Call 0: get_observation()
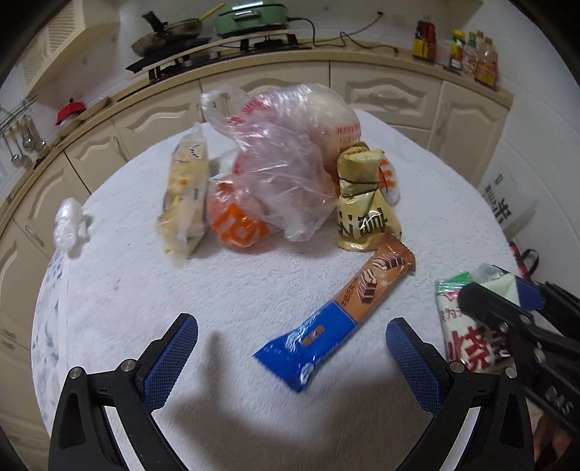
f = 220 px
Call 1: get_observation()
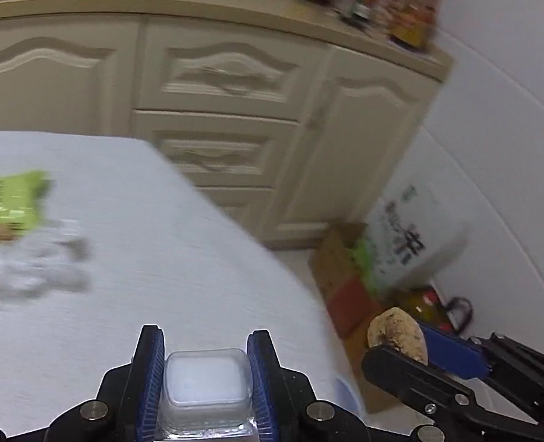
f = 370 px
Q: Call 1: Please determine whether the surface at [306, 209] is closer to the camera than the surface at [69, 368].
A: No
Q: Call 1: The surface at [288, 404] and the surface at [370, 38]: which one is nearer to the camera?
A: surface at [288, 404]
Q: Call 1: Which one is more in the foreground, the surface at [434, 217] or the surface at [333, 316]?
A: surface at [434, 217]
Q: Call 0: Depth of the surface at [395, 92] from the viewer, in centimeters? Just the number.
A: 60.5
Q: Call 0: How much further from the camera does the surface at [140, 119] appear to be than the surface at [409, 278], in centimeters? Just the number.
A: 52.5
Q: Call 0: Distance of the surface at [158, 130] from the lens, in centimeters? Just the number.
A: 73.0
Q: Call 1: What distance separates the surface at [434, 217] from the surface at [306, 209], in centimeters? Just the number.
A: 45.9
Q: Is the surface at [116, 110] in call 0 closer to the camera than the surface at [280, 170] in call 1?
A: Yes
